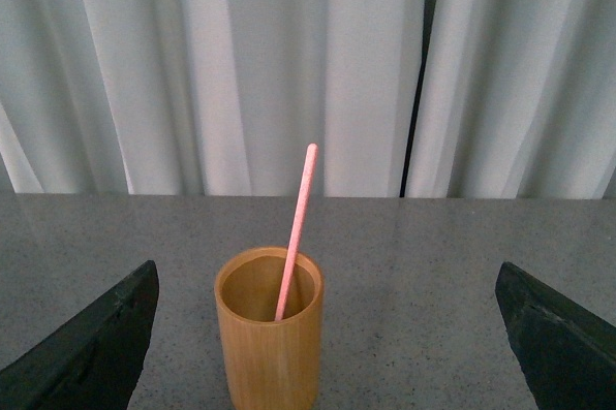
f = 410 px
1. Left or right: where is the holder seen at (267, 346) relative to the jaws? Return JSON.
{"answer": "left"}
2. Is the arm lined up on the chopstick seen at (296, 229), give or take 2 inches? Return JSON.
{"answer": false}
3. Compute the distance along the gripper's forward axis from the finger tips to the chopstick seen at (296, 229). Measure in inches. Return JSON.
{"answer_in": 7.3}
